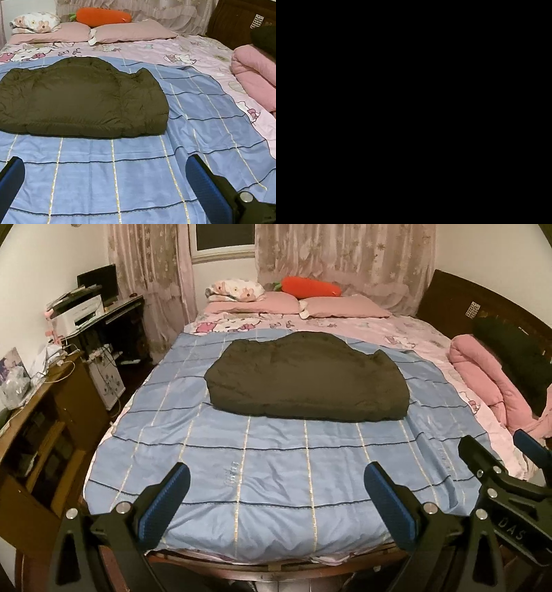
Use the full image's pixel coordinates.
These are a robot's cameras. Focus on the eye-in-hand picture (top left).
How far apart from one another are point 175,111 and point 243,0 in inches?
59.88

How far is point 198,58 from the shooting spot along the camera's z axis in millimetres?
1232

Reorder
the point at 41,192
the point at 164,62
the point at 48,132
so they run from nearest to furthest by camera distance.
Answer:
the point at 41,192 → the point at 48,132 → the point at 164,62

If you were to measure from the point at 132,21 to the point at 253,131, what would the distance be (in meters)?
1.490

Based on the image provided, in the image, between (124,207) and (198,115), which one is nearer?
(124,207)

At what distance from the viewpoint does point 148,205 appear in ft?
1.352

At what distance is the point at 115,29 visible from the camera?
142.1cm

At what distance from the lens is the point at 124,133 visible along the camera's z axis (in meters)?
0.577

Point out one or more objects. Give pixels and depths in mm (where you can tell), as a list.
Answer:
- pink cartoon-print sheet [140,49]: 1274 mm
- rolled pink quilt [275,93]
- orange carrot-shaped cushion [105,16]: 1509 mm
- dark olive padded jacket [75,99]: 550 mm

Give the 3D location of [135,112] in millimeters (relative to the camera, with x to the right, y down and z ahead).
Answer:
(-7, 3, 582)

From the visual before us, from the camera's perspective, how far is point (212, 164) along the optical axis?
0.524m

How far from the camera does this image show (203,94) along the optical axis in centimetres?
84.1

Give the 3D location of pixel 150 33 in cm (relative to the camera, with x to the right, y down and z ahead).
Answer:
(11.8, -64.8, 150.3)

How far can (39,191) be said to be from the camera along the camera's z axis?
39.5cm

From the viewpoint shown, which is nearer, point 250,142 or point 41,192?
point 41,192

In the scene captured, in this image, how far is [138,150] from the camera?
0.560m

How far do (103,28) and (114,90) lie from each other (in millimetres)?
1009

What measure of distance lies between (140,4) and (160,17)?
238 mm
